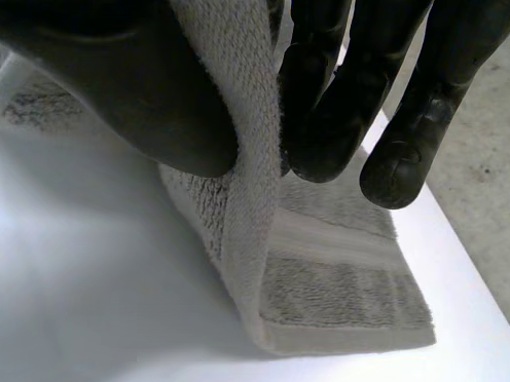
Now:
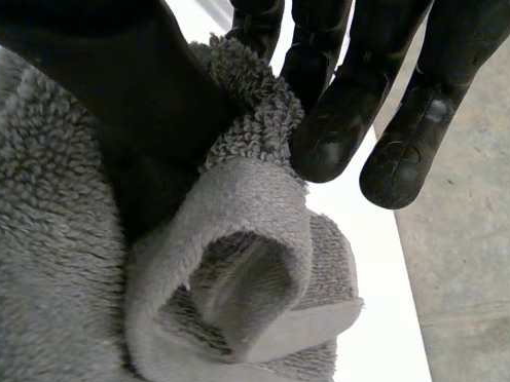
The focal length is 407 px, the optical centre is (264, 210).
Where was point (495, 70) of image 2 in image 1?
out of view
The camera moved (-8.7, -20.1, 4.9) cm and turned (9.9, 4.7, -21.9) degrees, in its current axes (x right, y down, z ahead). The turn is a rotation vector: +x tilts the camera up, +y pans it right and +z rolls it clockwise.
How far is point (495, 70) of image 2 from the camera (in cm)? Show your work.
Match in image 1: out of view, so can't triangulate
Depth by eye: about 66.6 cm
